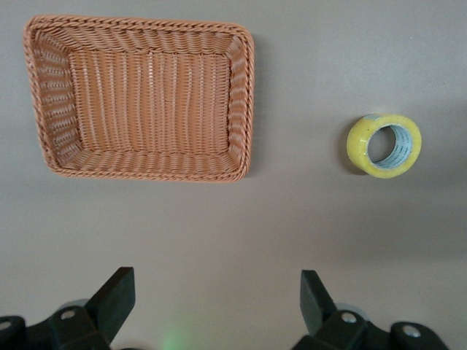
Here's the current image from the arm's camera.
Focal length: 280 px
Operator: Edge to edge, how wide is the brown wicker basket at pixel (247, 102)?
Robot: 0.346 meters.
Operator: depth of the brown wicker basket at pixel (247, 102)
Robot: 0.442 meters.
